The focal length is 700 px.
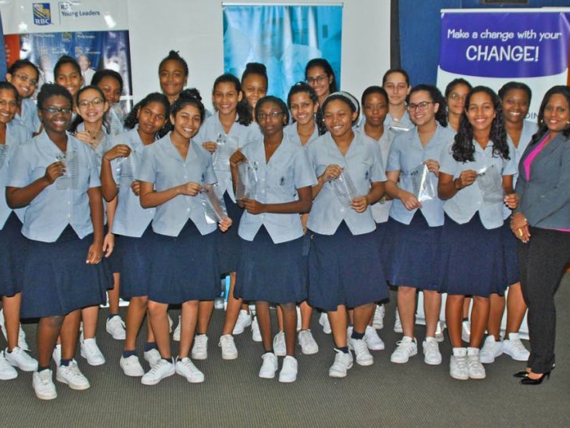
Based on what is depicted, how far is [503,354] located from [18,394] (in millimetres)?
2862

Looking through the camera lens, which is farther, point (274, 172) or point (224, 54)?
point (224, 54)

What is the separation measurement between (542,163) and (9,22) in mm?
4260

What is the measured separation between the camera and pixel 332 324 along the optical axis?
13.4 feet

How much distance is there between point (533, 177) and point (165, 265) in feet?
6.67

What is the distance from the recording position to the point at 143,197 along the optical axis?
3702mm

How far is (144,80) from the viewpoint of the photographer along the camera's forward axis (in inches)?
231

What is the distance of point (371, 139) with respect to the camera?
397 cm

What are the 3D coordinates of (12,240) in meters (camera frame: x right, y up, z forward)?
(-1.50, -0.14, 3.83)

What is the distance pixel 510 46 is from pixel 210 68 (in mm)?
2524

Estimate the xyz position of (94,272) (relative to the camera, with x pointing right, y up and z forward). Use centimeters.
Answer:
(-101, -31, 370)

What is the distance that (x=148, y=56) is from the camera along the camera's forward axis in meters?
5.83

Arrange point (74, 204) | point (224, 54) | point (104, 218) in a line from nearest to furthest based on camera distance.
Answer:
1. point (74, 204)
2. point (104, 218)
3. point (224, 54)

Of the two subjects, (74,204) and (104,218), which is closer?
(74,204)

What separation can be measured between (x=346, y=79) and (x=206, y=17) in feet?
4.27

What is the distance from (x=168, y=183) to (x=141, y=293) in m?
0.64

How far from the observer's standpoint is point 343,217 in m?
3.90

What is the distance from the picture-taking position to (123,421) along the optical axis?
3.46 meters

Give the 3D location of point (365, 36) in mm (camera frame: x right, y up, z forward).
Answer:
(686, 1513, 6006)

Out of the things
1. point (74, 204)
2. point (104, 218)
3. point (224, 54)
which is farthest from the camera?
point (224, 54)

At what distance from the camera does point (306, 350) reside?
441cm

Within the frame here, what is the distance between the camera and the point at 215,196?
12.4 feet
